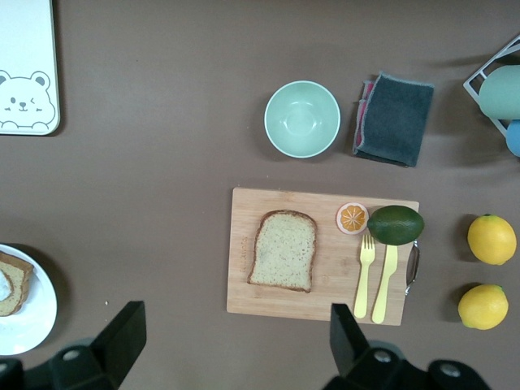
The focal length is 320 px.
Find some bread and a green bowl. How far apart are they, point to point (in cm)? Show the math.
Bread: pixel (284, 255), depth ≈ 57.0 cm
Green bowl: pixel (302, 111), depth ≈ 53.2 cm
Gap in the image plane ≈ 25.2 cm
Depth gap = 57.0 - 53.2 = 3.8 cm
Straight-line distance = √(gap in the image plane² + depth gap²) = √(25.2² + 3.8²) = 25.5 cm
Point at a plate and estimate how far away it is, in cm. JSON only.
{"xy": [24, 329], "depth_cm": 60.8}
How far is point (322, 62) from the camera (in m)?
0.53
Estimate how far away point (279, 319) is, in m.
0.60
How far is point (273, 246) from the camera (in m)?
0.57
